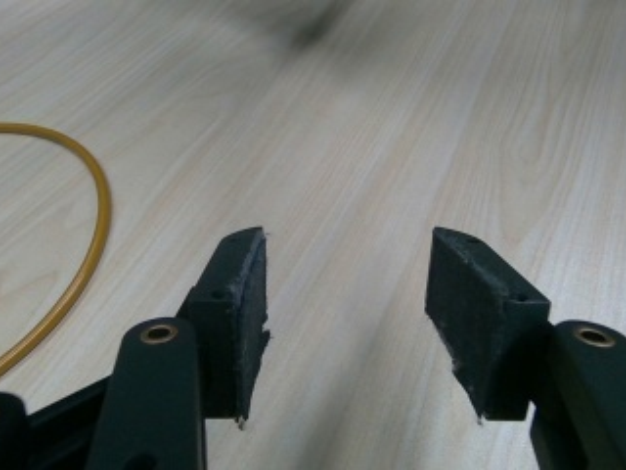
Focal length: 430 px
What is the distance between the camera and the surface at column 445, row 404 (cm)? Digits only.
14.7

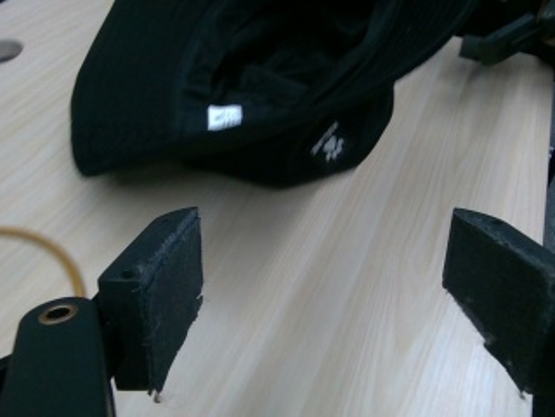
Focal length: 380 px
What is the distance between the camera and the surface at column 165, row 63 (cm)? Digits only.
29.6

